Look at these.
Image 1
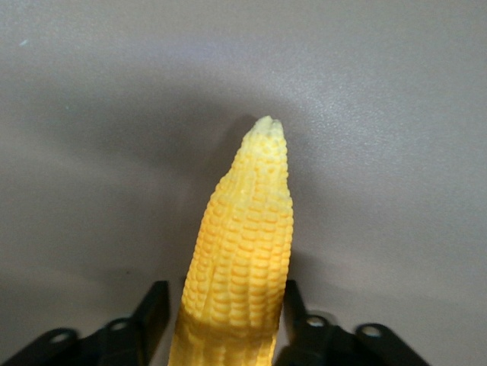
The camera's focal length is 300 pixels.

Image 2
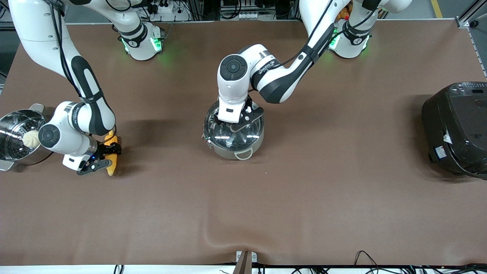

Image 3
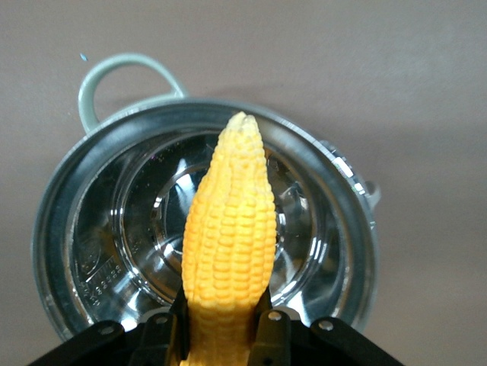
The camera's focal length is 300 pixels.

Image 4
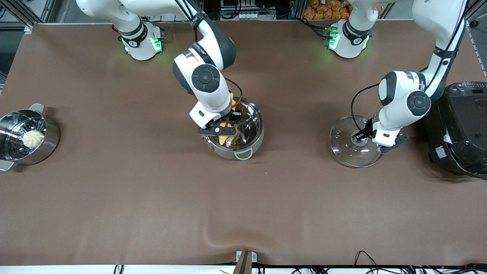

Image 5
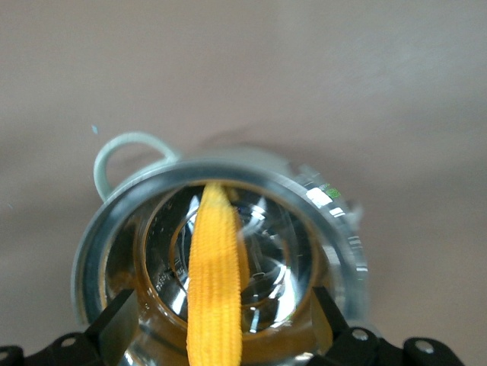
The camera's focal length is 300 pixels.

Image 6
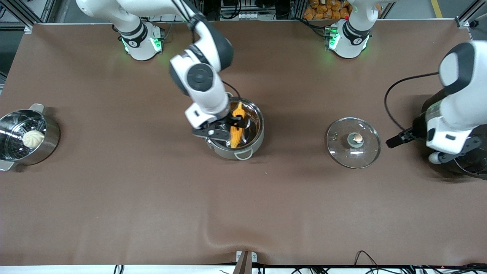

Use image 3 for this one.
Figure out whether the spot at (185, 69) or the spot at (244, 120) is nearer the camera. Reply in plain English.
It looks like the spot at (244, 120) is nearer.
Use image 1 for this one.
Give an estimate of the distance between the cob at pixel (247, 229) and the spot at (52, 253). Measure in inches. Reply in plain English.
About 4.6 inches, straight-line.
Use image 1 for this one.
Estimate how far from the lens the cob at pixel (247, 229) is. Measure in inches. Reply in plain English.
Somewhere near 4.5 inches.
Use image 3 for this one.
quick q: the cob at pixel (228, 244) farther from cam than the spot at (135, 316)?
Nope
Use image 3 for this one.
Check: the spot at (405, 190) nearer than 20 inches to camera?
Yep
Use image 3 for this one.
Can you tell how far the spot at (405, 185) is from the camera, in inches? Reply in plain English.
The spot at (405, 185) sits about 12.4 inches away.
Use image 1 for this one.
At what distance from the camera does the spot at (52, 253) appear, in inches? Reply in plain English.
I'd say 6.3 inches.
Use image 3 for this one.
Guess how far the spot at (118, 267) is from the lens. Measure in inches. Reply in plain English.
The spot at (118, 267) sits about 10.1 inches away.
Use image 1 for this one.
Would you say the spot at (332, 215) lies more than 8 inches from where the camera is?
Nope
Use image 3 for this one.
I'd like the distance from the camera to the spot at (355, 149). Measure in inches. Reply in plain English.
It's 12.2 inches away.
